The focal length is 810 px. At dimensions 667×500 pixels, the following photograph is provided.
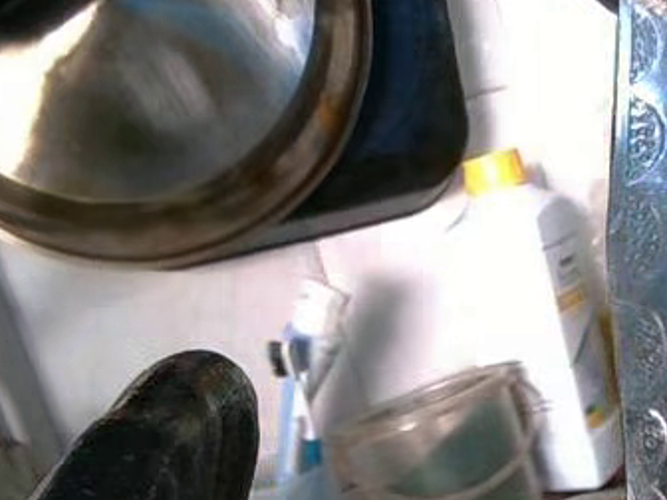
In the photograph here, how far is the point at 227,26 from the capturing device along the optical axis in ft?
1.456

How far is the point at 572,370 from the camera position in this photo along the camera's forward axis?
0.489m

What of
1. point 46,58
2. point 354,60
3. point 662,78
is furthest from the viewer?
point 354,60

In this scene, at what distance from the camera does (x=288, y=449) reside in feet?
1.505

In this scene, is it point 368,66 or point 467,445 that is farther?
point 368,66

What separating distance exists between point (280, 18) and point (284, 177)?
87mm

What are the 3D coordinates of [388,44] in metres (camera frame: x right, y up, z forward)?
(0.037, 0.130, 0.522)

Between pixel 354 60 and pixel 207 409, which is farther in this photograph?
pixel 354 60

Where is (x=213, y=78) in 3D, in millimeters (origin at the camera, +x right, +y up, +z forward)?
(-62, 90, 445)

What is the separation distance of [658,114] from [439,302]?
1.605 feet

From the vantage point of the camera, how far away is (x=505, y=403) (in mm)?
467

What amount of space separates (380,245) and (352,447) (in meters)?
0.162

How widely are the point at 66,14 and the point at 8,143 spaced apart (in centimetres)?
7.2

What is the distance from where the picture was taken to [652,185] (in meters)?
0.087

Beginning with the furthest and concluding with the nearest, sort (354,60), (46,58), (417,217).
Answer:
(417,217)
(354,60)
(46,58)

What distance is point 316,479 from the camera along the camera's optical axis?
464mm

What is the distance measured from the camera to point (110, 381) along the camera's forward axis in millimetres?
493

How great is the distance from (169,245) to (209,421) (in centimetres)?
38.9

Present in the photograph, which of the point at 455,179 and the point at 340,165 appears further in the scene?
the point at 455,179

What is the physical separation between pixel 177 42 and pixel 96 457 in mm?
394

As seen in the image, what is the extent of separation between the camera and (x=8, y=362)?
0.473m

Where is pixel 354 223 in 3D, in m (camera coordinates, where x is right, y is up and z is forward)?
(0.016, 0.017, 0.545)

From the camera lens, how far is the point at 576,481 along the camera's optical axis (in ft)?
1.617
